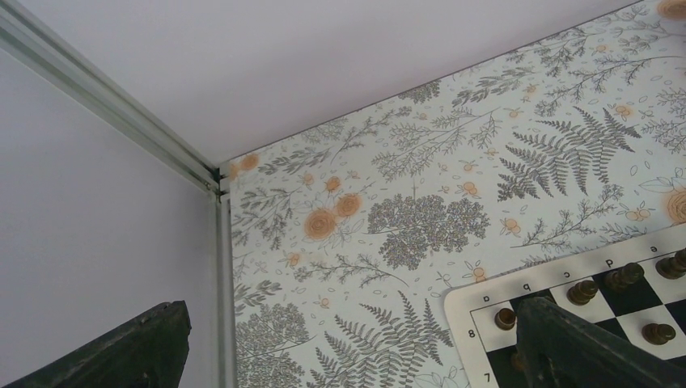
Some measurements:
How far ahead of the fingertips is the board at pixel 651,303, measured along the gripper's pointing direction? Answer in cm. Round it. Digits only.
15
distance left right from fingers to the board at pixel 651,303? Answer in cm. Round it.
25 to the right
